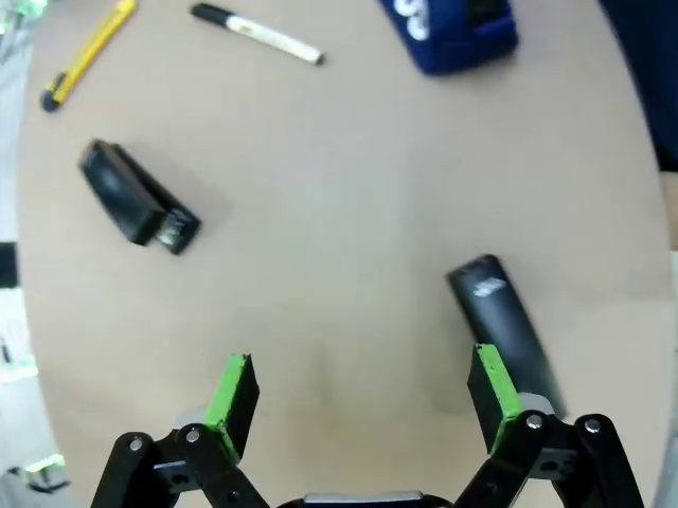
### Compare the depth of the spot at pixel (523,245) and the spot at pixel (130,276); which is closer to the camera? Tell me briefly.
Pretty sure it's the spot at pixel (523,245).

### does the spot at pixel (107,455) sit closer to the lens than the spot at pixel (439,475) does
No

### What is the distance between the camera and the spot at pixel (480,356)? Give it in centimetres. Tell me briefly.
12 cm, roughly.

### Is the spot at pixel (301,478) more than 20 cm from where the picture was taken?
Yes

